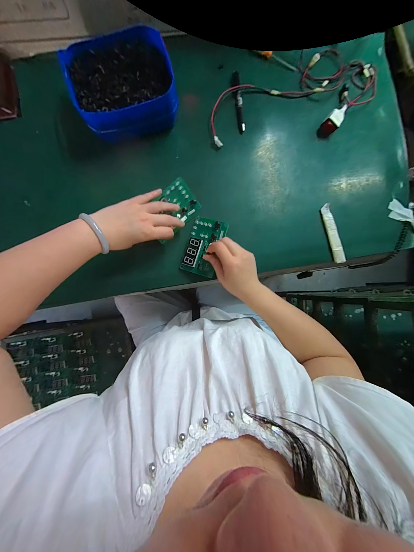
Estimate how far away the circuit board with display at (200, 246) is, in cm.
38.6
